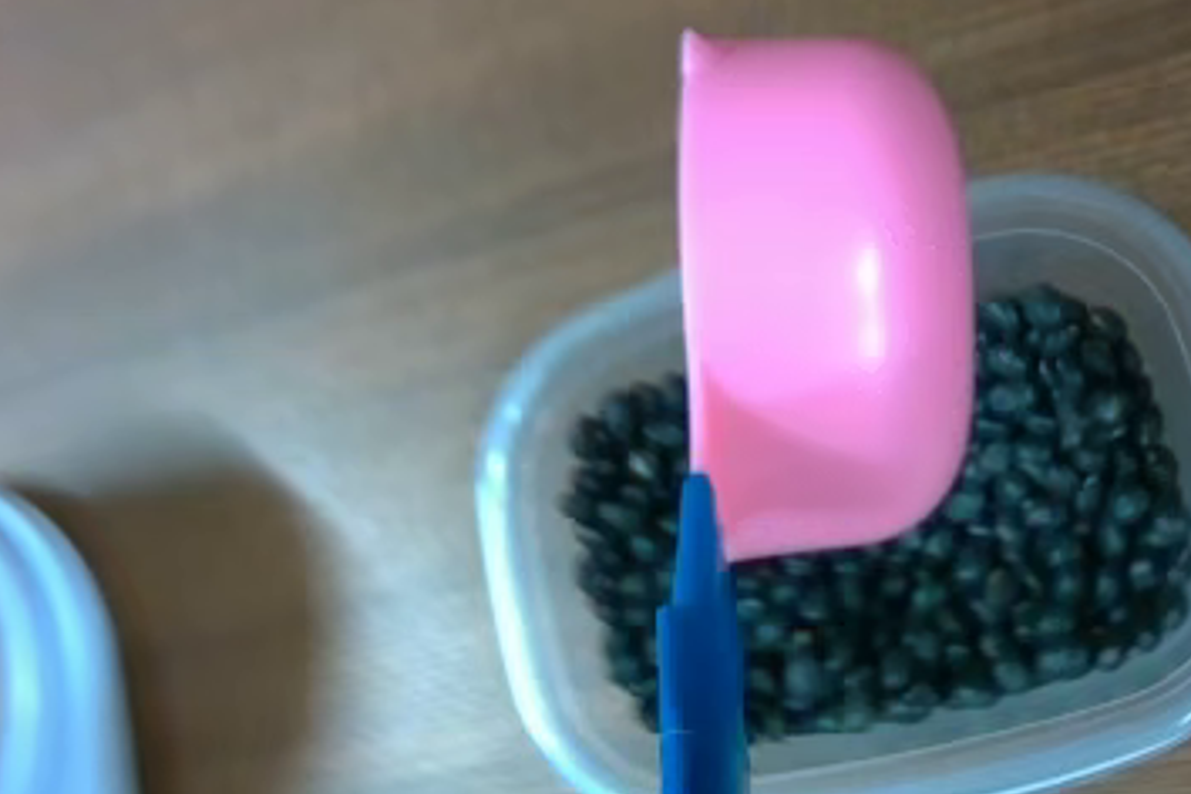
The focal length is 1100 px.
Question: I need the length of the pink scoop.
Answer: 6.3 cm

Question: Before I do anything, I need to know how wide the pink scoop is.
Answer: 3.5 cm

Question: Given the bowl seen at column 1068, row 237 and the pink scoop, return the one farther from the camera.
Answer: the bowl

